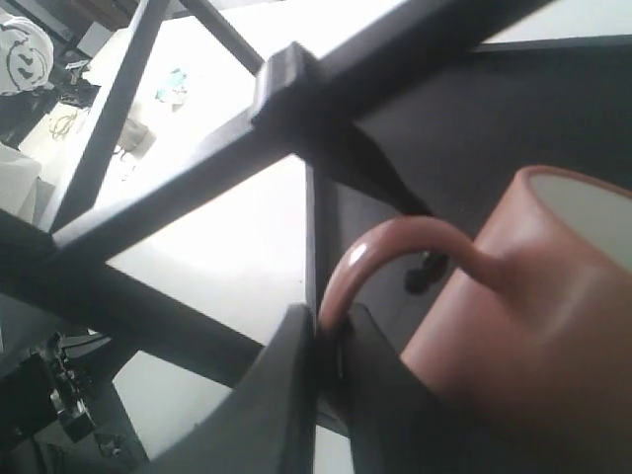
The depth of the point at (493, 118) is 26.9 cm.
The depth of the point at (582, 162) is 22.6 cm.
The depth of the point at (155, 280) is 73.4 cm.
